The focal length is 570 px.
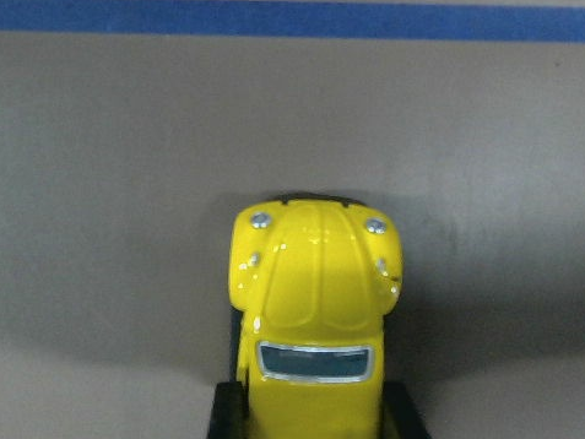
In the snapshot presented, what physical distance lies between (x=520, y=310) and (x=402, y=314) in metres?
0.038

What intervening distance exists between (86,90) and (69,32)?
17mm

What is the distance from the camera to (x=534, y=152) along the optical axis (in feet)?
0.578

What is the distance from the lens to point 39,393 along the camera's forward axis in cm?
18.0

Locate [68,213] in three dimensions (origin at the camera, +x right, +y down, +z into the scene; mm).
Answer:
(-68, -2, 170)

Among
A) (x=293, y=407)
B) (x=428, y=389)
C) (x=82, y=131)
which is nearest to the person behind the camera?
(x=293, y=407)

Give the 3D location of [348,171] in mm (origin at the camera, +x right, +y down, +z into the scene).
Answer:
(17, -15, 174)

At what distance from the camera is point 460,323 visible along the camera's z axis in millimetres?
185

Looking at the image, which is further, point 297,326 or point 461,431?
point 461,431

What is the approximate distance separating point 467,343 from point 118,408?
0.114 m

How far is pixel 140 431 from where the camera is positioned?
0.605ft

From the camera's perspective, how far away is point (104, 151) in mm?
168

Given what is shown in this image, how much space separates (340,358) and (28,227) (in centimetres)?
10.1

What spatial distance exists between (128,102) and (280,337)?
0.268 feet

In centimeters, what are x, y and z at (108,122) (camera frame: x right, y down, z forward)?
(-5.5, -2.9, 16.6)

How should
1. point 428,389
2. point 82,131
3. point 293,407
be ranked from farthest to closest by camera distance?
point 428,389
point 82,131
point 293,407

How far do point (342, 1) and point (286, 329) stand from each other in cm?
9.5

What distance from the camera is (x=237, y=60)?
166mm

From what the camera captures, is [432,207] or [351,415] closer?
[351,415]

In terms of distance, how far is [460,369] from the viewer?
0.187 m

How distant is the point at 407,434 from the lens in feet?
0.428

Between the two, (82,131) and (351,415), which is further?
(82,131)

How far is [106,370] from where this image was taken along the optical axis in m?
0.180
